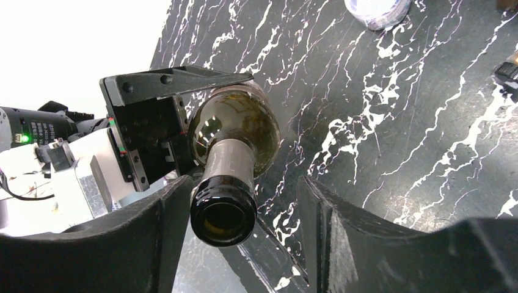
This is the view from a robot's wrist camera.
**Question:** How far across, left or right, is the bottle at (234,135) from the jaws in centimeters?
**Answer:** 0.9 cm to the left.

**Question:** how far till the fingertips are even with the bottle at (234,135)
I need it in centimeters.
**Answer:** About 4.5 cm.

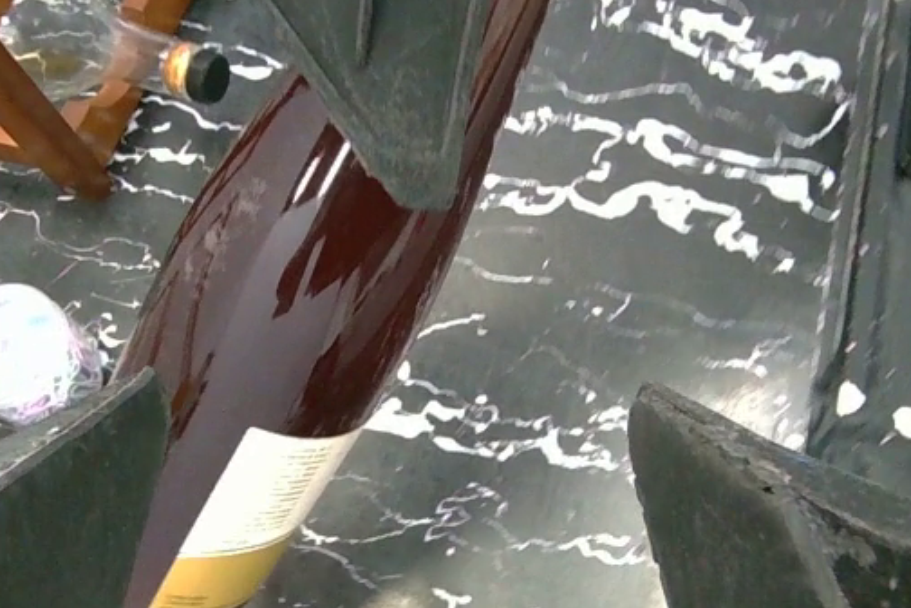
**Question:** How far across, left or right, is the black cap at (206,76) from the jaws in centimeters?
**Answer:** 10.1 cm to the left.

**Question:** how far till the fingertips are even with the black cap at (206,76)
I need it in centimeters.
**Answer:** About 27.1 cm.

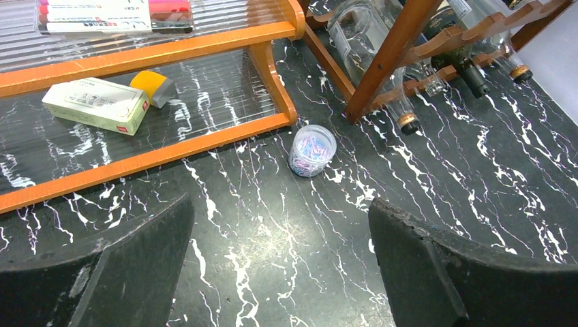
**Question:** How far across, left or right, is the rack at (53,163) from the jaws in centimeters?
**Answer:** 30.4 cm to the left.

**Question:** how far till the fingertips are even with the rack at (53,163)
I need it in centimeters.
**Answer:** About 16.9 cm.

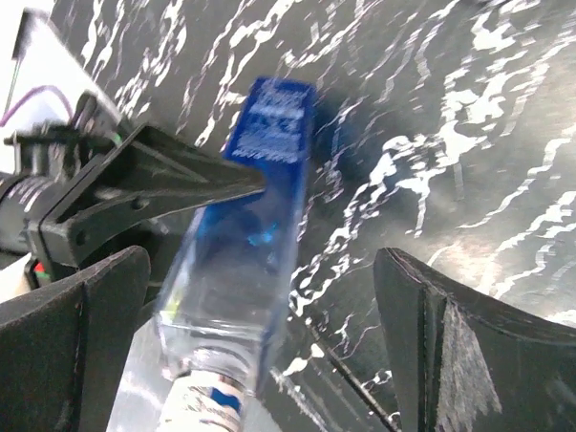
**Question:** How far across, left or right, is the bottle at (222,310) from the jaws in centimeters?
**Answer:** 2.0 cm to the left.

